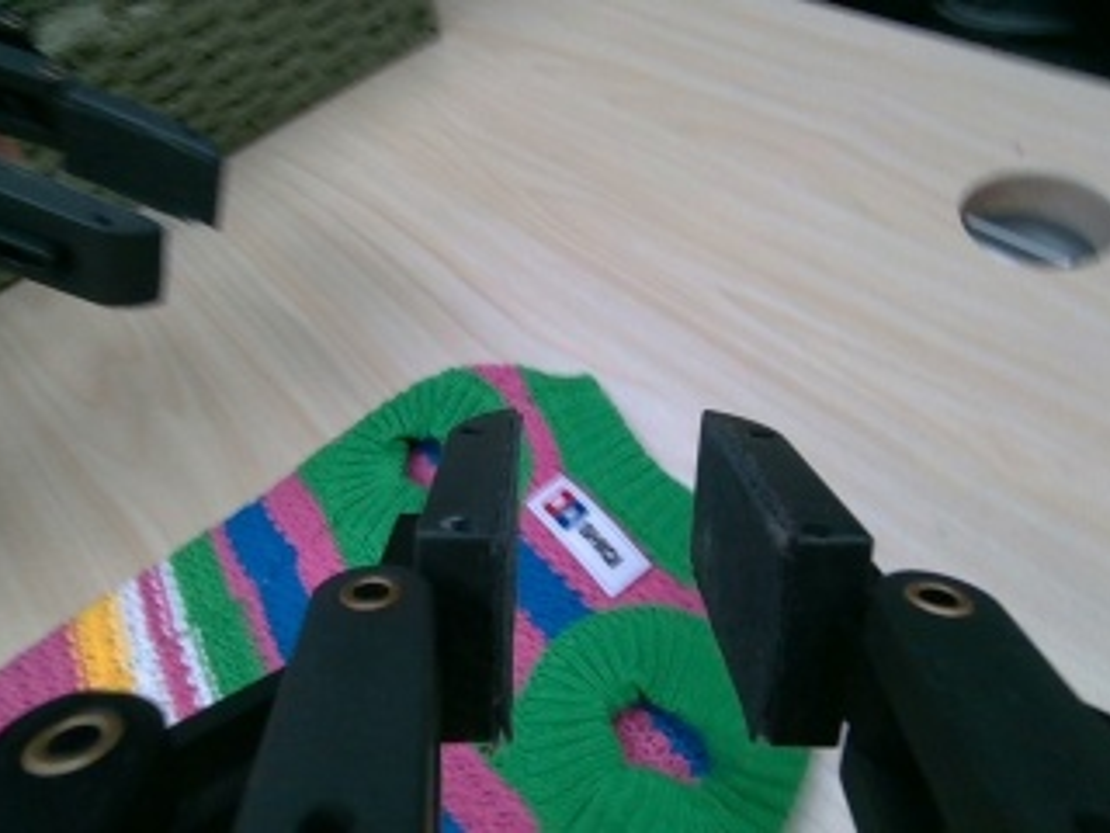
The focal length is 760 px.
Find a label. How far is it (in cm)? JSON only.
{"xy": [563, 505], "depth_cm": 21.0}
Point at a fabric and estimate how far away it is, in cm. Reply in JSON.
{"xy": [629, 754], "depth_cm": 17.5}
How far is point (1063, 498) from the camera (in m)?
0.20
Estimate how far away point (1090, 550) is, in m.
0.19
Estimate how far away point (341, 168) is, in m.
0.35
